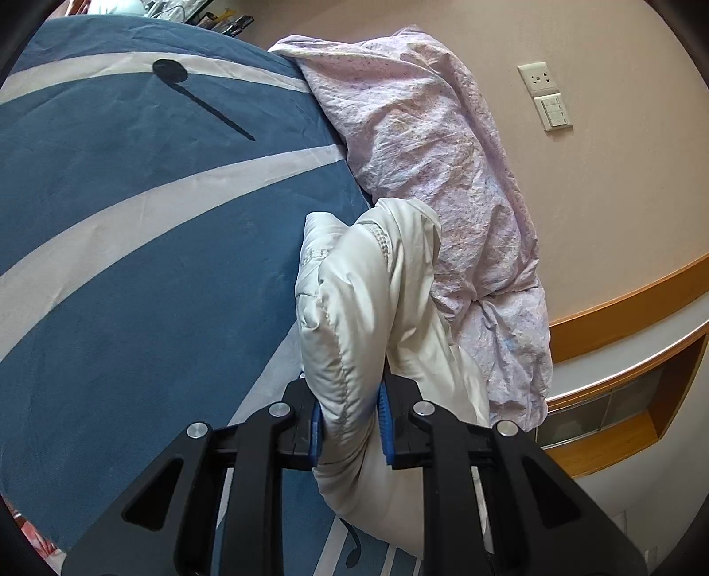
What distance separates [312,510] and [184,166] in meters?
0.257

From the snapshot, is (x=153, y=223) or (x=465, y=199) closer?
(x=153, y=223)

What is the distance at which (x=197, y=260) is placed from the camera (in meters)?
0.140

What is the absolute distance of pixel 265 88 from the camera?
0.246 meters

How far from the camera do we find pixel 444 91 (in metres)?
0.380

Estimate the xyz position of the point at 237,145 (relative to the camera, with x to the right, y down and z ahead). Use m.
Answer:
(-0.097, -0.119, 0.190)

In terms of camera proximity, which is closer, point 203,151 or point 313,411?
point 313,411

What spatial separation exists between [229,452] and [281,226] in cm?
18.9

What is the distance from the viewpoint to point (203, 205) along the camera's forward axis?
15.0 cm

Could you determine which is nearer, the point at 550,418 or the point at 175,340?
the point at 175,340

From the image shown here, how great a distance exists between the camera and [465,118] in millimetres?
419

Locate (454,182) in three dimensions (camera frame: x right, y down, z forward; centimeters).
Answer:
(17.0, -17.6, 41.3)

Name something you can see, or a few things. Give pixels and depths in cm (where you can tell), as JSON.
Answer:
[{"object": "wooden ledge", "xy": [621, 310]}, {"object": "crumpled pink floral duvet", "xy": [443, 169], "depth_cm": 40.0}, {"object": "blue bedspread", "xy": [133, 222], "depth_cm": 10.4}, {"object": "cream quilted puffer jacket", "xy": [364, 310], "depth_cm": 9.7}]

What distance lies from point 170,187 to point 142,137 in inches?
1.65

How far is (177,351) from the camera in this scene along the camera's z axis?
0.374 ft

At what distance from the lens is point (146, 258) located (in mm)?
109

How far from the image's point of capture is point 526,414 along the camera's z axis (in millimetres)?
649

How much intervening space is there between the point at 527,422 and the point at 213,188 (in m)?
0.967
